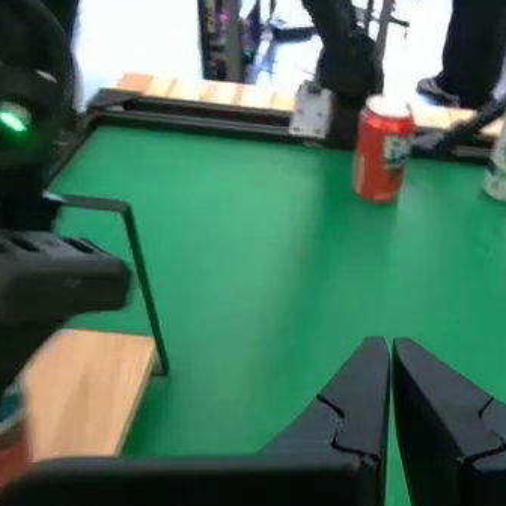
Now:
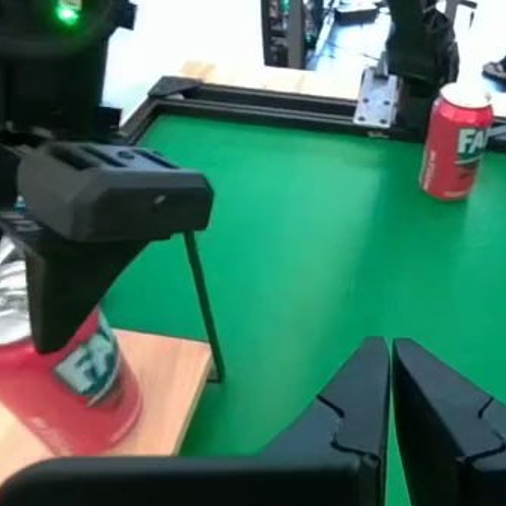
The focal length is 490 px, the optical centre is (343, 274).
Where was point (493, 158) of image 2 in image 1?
[418, 164]
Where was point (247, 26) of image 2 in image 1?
[185, 40]
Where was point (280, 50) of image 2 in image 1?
[219, 64]
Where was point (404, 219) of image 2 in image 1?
[338, 220]
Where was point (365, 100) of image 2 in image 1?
[300, 111]
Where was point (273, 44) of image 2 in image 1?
[211, 59]
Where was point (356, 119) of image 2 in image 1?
[291, 129]
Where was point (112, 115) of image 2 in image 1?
moved
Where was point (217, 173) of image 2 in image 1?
[157, 181]
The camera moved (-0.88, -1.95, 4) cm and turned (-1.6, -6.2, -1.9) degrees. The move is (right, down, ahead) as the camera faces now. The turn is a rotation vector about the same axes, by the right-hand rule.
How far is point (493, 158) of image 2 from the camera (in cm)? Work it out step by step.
Match in image 1: (418, 164)
Lens distortion: small
Corrected for the turn = (418, 164) rotated by (1.6, 6.2, 1.9) degrees = (478, 150)
Disparity in x = 478 - 493 = -15 px
Pixels from centre = 478 - 343 = 135 px
Depth = (focal length · move right - pixels from centre · move ahead) / disparity = (490 · (-0.88) - 135 · 4) / (-15) = (-431.2 - 540) / (-15) = -971.2 / (-15) = 64.7 cm
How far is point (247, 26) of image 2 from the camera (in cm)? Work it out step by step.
Match in image 1: (185, 40)
Lens distortion: small
Corrected for the turn = (185, 40) rotated by (1.6, 6.2, 1.9) degrees = (248, 26)
Disparity in x = 248 - 247 = 1 px, too small to triangulate
Depth by eye ≈ 288.5 cm
